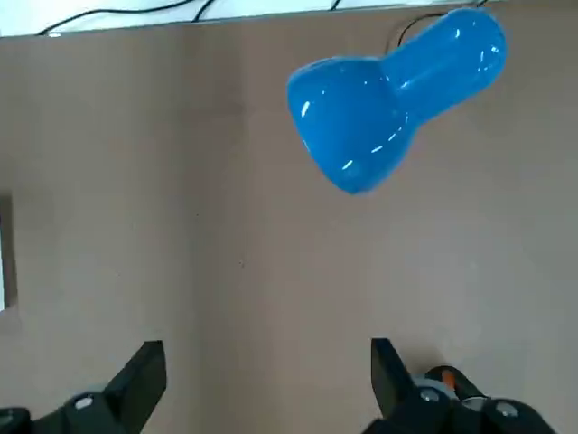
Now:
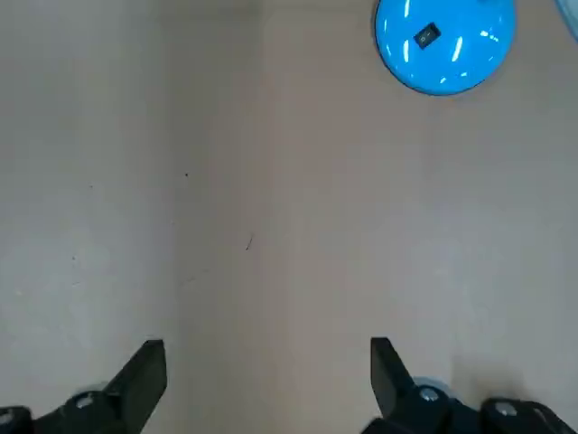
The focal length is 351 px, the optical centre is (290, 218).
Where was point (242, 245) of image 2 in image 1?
[239, 264]
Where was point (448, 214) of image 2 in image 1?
[378, 237]
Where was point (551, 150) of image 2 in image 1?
[444, 190]
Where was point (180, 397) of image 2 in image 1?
[199, 374]
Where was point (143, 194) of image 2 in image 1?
[170, 233]
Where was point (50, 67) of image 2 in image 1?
[106, 151]
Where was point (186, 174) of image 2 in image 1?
[199, 218]
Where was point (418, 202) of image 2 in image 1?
[357, 230]
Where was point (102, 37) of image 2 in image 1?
[140, 130]
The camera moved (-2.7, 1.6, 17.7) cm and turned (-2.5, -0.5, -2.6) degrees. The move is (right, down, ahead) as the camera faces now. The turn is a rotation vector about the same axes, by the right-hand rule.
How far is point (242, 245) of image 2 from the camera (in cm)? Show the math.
Match in image 1: (239, 264)
Lens distortion: small
With the camera's turn undone = (239, 264) rotated by (2.5, 0.5, 2.6) degrees = (241, 246)
Shift in x = 241 - 242 = -1 px, too small to triangulate
Estimated depth: about 37.6 cm
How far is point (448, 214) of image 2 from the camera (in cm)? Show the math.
Match in image 1: (378, 237)
Lens distortion: small
With the camera's turn undone = (378, 237) rotated by (2.5, 0.5, 2.6) degrees = (381, 226)
Shift in x = 381 - 448 = -67 px
Pixels from centre = 381 - 290 = 91 px
Depth = (focal length * move right - pixels from centre * move ahead) / shift = (351 * (-2.7) - 91 * 17.7) / (-67) = (-947.7 - 1610.7) / (-67) = -2558.4 / (-67) = 38.2 cm
